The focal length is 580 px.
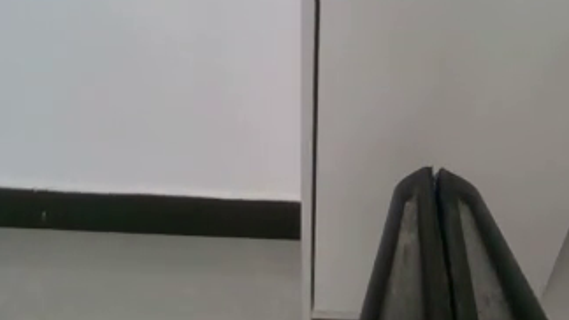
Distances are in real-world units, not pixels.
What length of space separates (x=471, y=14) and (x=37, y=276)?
73.3cm

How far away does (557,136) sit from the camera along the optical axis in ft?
1.526

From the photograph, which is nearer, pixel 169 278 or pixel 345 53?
pixel 345 53

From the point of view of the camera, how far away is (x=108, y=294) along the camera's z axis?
2.805 feet

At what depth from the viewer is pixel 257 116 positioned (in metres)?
0.819

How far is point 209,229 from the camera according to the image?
924 millimetres

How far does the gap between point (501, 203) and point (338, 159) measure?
160 millimetres

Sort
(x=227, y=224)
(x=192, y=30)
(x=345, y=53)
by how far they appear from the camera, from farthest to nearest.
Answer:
(x=227, y=224), (x=192, y=30), (x=345, y=53)

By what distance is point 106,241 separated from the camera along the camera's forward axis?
93.0 cm

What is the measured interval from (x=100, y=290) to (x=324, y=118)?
53.9cm

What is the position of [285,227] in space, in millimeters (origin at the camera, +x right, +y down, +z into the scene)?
(4, 106, 909)

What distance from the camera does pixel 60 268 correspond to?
2.937 feet

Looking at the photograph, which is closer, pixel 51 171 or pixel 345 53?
pixel 345 53

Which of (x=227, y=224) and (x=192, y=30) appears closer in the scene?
(x=192, y=30)

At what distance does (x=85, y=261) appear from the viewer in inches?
35.48

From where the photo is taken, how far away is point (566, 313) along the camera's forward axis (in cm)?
62.3

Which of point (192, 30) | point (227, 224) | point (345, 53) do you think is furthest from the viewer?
point (227, 224)

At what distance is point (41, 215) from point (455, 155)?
68.9cm

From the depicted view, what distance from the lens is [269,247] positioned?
89.8cm

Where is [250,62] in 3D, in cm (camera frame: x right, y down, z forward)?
(-4.0, -12.4, 77.6)

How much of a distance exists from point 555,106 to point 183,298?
587 millimetres

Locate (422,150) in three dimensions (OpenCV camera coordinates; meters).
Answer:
(0.117, -0.009, 0.480)

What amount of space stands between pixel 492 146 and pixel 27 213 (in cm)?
73.3
